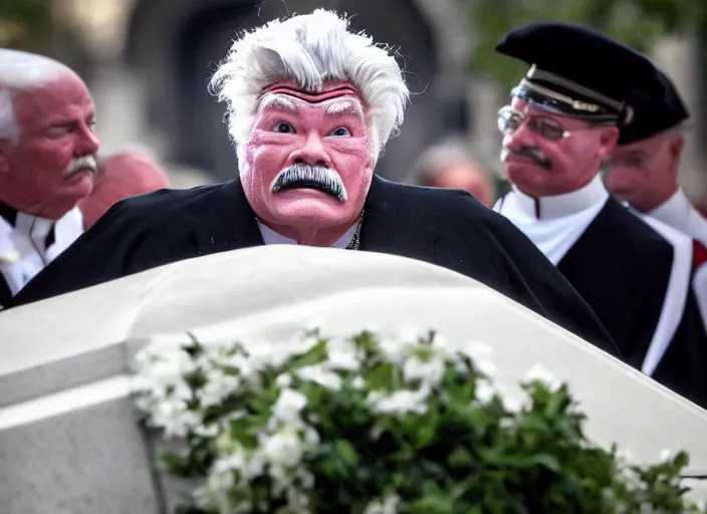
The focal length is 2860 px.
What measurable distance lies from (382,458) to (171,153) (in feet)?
185

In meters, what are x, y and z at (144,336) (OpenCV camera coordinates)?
(-0.43, 0.16, 5.87)

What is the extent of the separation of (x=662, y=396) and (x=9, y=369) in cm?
148

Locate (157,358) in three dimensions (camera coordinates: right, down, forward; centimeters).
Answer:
(-39, 20, 565)

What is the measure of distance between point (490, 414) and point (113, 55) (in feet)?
190

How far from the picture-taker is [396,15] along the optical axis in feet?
212

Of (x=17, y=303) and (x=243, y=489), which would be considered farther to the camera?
(x=17, y=303)

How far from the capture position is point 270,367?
5.54 m

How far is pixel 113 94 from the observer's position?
61.0 m

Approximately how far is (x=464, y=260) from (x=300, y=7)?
53.9 meters

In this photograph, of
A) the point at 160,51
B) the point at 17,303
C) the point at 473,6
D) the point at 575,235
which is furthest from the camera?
the point at 160,51

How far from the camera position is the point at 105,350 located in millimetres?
5840

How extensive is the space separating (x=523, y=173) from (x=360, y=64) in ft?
9.29

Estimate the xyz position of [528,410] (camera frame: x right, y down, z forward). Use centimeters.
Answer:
(34, 29, 551)

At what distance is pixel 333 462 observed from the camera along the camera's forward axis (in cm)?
510

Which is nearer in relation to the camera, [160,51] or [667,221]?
[667,221]

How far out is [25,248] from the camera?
1034 centimetres

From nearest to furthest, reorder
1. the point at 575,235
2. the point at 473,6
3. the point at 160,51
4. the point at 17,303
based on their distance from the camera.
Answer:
the point at 17,303, the point at 575,235, the point at 473,6, the point at 160,51

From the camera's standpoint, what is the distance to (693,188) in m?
49.8

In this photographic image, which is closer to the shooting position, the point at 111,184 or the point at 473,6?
the point at 111,184

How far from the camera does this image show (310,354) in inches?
217

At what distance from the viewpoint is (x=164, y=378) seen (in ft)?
18.0

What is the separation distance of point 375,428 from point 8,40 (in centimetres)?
4119
